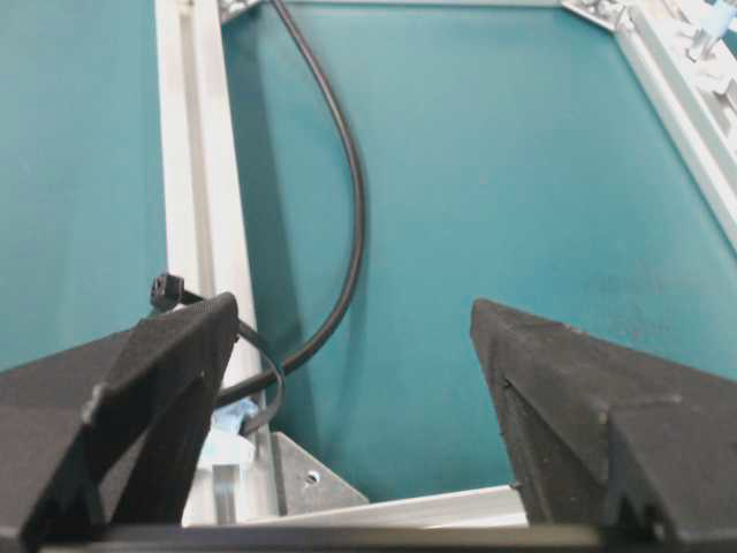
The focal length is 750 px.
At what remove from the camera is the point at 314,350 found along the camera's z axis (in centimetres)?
29.1

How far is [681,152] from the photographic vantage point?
408 mm

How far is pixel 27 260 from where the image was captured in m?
0.297

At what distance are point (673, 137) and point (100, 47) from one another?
309 mm

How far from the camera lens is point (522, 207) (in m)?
0.364

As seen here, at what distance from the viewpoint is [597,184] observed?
0.383m

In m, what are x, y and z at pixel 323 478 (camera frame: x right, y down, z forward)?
(-0.013, 0.062, 0.242)

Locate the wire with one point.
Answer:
[358,206]

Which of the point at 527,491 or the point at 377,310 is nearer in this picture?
the point at 527,491

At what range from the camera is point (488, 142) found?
0.389 metres

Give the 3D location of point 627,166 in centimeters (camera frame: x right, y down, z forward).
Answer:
(13.9, -6.4, 39.5)

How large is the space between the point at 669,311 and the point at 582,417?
27.1 cm

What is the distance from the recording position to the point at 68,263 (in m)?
0.300

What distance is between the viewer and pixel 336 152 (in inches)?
14.38

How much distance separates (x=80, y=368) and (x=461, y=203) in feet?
0.926

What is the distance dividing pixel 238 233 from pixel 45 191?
3.62 inches

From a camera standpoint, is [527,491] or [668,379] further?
[527,491]

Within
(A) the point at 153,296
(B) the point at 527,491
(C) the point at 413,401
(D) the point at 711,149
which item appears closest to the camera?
(B) the point at 527,491
